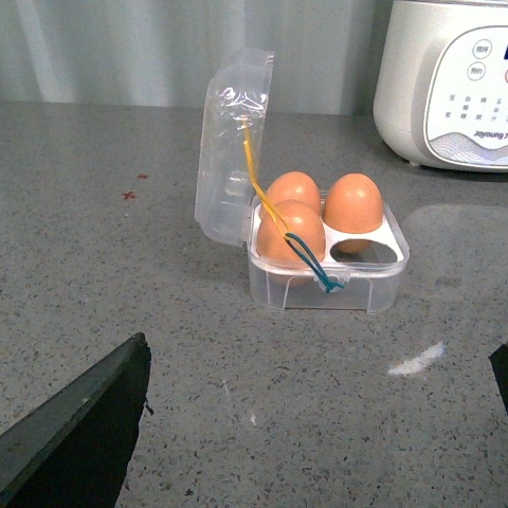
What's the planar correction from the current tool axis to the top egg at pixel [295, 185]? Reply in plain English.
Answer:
Aligning the claw with the top egg at pixel [295, 185] in gripper coordinates takes 0.1 cm to the left and 3.0 cm down.
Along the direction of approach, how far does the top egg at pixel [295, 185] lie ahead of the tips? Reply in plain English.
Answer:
To be level with the top egg at pixel [295, 185], the gripper must still advance 19.5 cm.
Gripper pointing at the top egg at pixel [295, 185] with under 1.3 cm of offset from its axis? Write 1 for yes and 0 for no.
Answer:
0
